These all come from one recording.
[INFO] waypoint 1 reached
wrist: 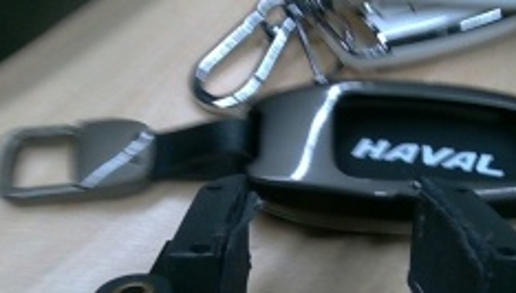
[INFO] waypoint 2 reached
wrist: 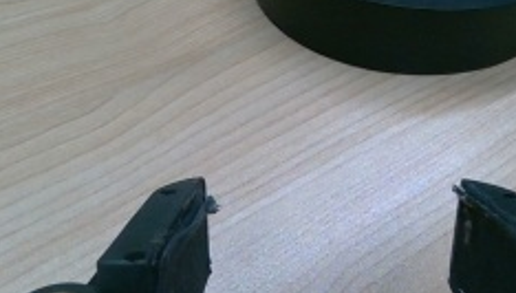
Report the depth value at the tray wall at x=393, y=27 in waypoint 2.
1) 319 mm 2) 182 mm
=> 2
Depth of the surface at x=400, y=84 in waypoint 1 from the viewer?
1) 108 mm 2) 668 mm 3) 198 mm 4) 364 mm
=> 1
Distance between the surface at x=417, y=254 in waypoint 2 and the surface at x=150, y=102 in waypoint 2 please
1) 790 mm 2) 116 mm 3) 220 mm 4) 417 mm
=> 2
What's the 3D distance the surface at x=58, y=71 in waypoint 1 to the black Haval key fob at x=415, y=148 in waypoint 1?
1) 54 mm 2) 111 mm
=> 2
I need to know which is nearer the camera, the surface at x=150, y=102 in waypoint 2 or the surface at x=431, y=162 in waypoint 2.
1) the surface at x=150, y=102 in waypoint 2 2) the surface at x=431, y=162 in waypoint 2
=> 2
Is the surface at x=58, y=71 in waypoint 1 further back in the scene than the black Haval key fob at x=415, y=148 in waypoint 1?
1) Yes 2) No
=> 1
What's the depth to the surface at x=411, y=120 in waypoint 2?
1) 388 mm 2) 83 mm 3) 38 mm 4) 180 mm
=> 4
